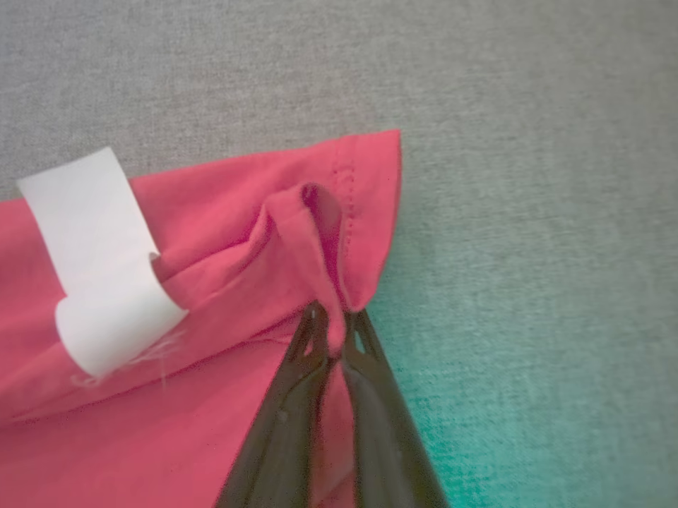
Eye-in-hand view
Range to the white label @ 95,261? Answer: 9.0 centimetres
Estimate how far from the lens pixel 573,100 is. Answer: 13.0 centimetres
Camera-to-pixel 447,167 range? Answer: 12.1 centimetres
